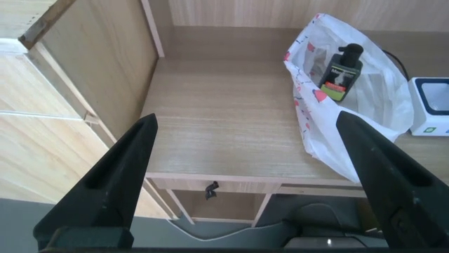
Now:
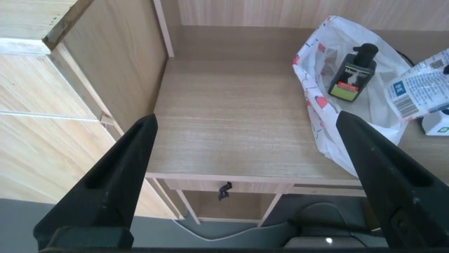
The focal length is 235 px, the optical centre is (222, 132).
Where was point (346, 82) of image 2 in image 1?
[333, 82]
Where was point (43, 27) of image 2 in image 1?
[20, 27]
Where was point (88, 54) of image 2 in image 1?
[70, 53]
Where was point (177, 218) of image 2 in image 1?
[171, 218]
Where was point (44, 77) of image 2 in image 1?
[24, 76]
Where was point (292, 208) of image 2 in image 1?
[287, 208]
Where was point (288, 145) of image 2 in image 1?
[274, 145]
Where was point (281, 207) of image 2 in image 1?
[273, 207]
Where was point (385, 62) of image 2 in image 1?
[372, 62]
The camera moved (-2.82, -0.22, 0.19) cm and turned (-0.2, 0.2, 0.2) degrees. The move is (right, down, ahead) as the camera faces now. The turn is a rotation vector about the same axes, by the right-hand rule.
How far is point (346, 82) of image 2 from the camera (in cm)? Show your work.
Same point in image 1: (333, 82)
Lens distortion: small
With the camera's turn undone = (333, 82) rotated by (0.2, -0.2, -0.2) degrees = (332, 81)
Disparity in x = 332 - 346 = -14 px
Pixels from centre = 332 - 222 = 110 px
Depth = (focal length × move right - pixels from centre × move ahead) / disparity = (235 × (-2.82) - 110 × 0.19) / (-14) = (-662.7 - 20.9) / (-14) = -683.6 / (-14) = 48.8 cm
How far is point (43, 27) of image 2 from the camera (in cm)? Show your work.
Same point in image 1: (20, 27)
Lens distortion: small
With the camera's turn undone = (20, 27) rotated by (0.2, -0.2, -0.2) degrees = (18, 26)
Disparity in x = 18 - 43 = -25 px
Pixels from centre = 18 - 222 = -204 px
Depth = (focal length × move right - pixels from centre × move ahead) / disparity = (235 × (-2.82) - (-204) × 0.19) / (-25) = (-662.7 - (-38.76)) / (-25) = -623.94 / (-25) = 25.0 cm
